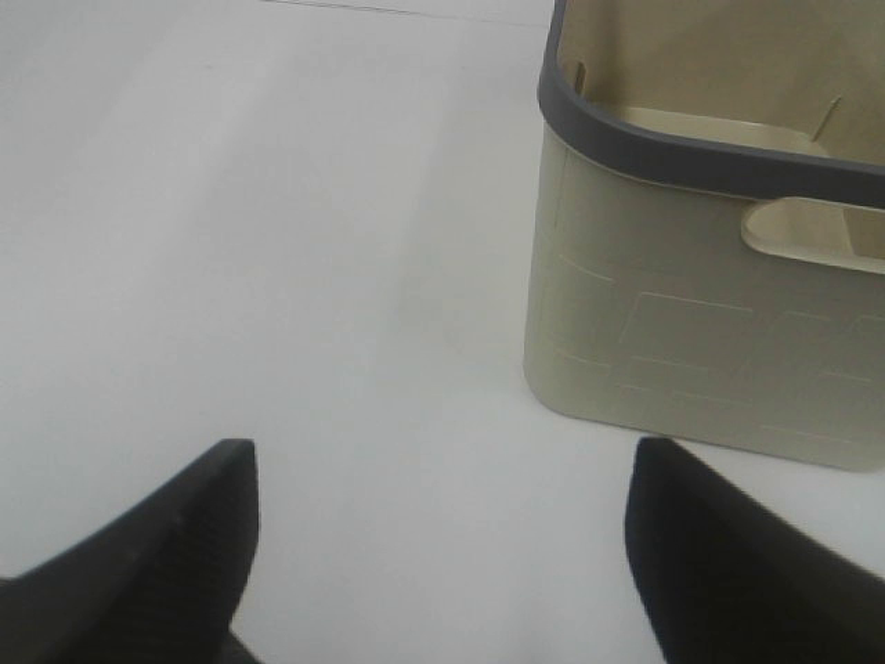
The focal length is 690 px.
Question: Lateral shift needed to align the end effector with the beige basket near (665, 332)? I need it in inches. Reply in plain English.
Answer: Compared with the fingertips, the beige basket near (665, 332) sits off to the side by 4.1in to the right.

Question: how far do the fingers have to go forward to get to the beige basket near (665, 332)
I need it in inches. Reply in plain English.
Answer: The remaining forward travel before the fingers are even with the beige basket near (665, 332) is 7.3in.

